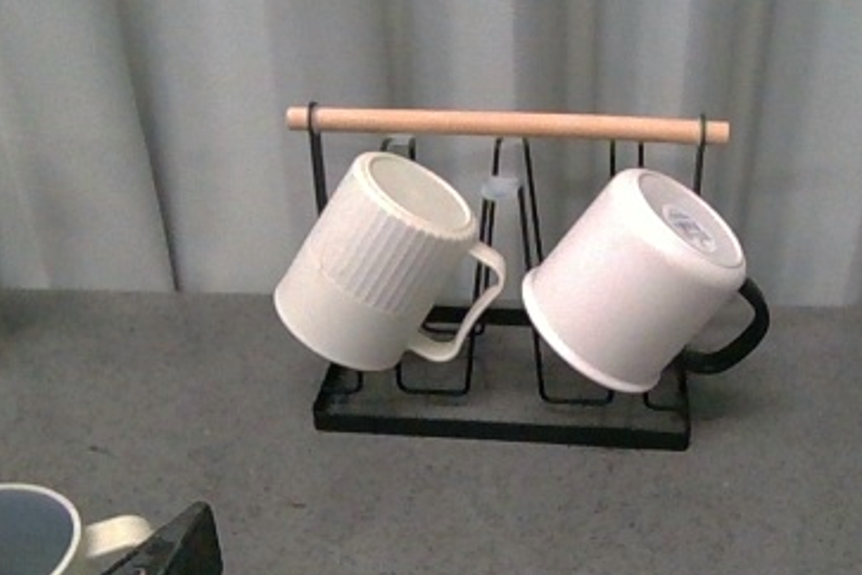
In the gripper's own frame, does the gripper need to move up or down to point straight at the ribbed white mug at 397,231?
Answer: down
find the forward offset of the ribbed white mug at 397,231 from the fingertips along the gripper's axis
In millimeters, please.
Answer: 363
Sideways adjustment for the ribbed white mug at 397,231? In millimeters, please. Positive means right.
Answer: -67
